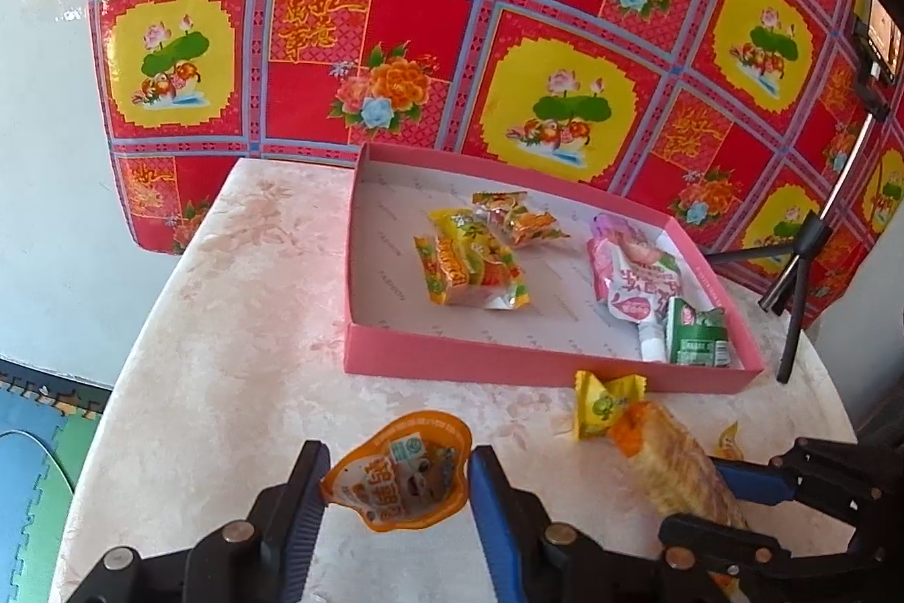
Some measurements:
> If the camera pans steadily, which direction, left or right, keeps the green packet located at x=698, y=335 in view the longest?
right
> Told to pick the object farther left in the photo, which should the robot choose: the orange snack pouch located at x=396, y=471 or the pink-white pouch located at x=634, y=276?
the orange snack pouch
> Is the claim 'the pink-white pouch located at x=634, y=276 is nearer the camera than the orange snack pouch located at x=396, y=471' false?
yes
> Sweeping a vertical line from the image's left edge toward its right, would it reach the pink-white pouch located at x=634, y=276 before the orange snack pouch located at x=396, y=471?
no
